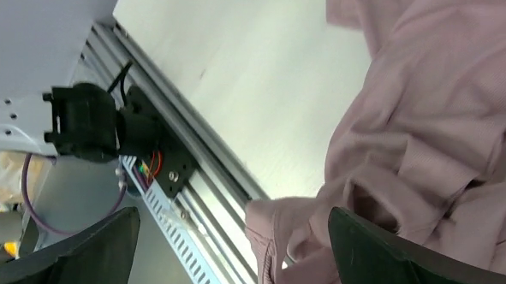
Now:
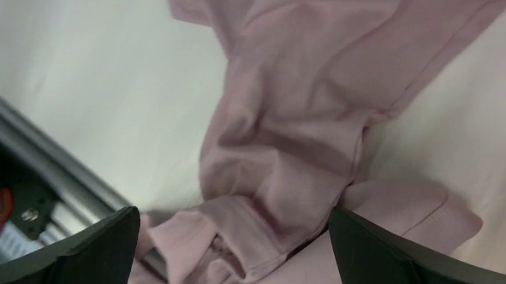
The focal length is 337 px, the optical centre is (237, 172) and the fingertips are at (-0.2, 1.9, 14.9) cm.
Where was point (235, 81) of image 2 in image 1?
[376, 78]
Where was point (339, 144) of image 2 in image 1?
[476, 143]
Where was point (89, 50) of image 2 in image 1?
[248, 47]
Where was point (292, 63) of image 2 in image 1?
[437, 65]
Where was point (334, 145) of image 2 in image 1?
[470, 144]
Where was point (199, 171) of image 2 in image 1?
[328, 154]
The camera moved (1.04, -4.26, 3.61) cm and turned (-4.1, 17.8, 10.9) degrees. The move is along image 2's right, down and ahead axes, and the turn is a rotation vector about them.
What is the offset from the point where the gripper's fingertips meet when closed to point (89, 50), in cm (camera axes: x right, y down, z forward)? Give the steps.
Match in image 1: (248, 47)
Lens distortion: small
Without the rotation = (248, 47) rotated by (4.1, -17.8, -10.9) degrees = (111, 22)
Parallax in y = 22 - 50 = -28 px
Pixels from centre = 22 - 172 = -150 px
Depth = (focal length · move down - pixels from centre · move ahead) / parallax = (337 · (-4.26) - (-150) · 3.61) / (-28) = (-1435.62 - (-541.5)) / (-28) = -894.12 / (-28) = 31.9 cm
Right of the camera ≈ -14.2 cm
Down from the camera ≈ -11.6 cm
Offset = (right, down, depth) - fingertips = (-14.2, -11.6, 31.9) - (-0.2, 1.9, 14.9) = (-14.0, -13.5, 17.0) cm
Between the fingers? no
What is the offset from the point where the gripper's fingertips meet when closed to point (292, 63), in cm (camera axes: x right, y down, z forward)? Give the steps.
Match in image 1: (437, 65)
Lens distortion: small
Without the rotation = (437, 65) rotated by (4.1, -17.8, -10.9) degrees = (295, 28)
Parallax in y = 28 - 63 = -35 px
Pixels from centre = 28 - 172 = -144 px
Depth = (focal length · move down - pixels from centre · move ahead) / parallax = (337 · (-4.26) - (-144) · 3.61) / (-35) = (-1435.62 - (-519.84)) / (-35) = -915.78 / (-35) = 26.2 cm
Right of the camera = (x - centre x) · depth / focal length = (292 - 237) · 26.2 / 337 = 4.3 cm
Down from the camera = (y - centre y) · depth / focal length = (63 - 172) · 26.2 / 337 = -8.5 cm
Offset = (right, down, depth) - fingertips = (4.3, -8.5, 26.2) - (-0.2, 1.9, 14.9) = (4.5, -10.4, 11.3) cm
Between the fingers? no
